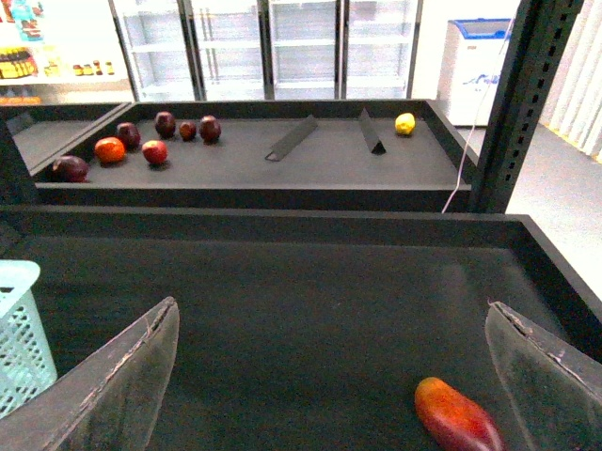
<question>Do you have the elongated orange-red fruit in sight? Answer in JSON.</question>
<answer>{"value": true}</answer>
